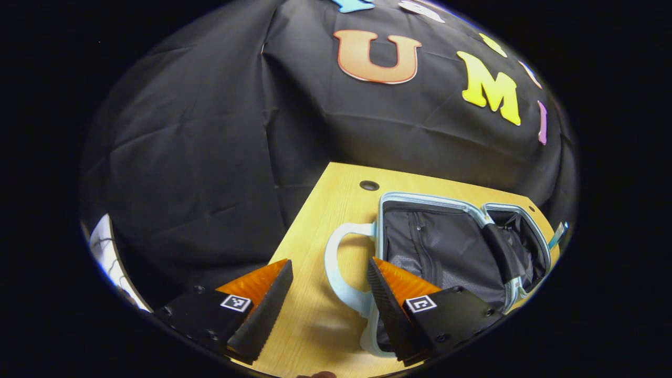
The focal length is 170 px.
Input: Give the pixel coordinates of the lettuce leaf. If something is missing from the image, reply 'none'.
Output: none
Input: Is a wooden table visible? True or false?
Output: True
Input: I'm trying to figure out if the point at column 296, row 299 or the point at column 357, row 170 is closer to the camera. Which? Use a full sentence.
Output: Of the point at column 357, row 170 and the point at column 296, row 299, the one nearer the lens is the point at column 296, row 299.
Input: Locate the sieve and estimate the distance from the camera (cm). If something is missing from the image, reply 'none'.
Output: none
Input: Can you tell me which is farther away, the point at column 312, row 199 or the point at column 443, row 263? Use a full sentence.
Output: Measured from the camera, the farther of the point at column 312, row 199 and the point at column 443, row 263 is the point at column 312, row 199.
